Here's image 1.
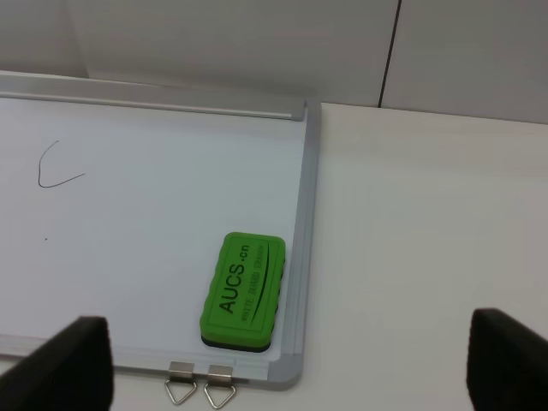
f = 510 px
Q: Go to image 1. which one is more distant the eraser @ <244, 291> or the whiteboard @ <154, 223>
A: whiteboard
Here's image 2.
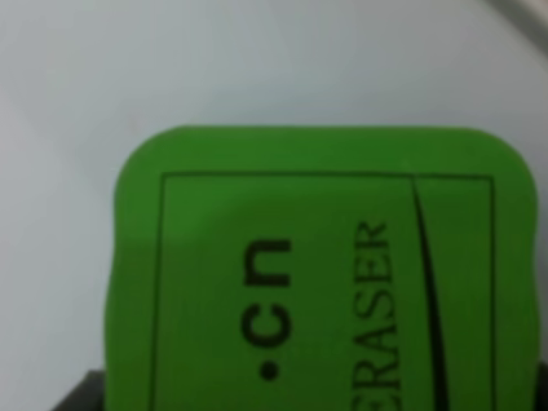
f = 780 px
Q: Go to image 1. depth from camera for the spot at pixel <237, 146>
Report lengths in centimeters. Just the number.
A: 60.6
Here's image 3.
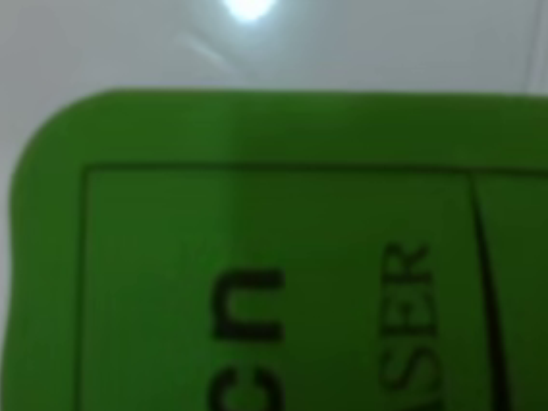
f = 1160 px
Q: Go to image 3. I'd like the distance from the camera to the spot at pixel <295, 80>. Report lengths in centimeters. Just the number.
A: 24.9
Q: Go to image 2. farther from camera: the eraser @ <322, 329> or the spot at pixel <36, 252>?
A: spot at pixel <36, 252>
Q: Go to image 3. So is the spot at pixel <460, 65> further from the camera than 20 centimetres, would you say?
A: Yes
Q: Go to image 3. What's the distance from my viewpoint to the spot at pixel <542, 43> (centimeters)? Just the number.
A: 24.5
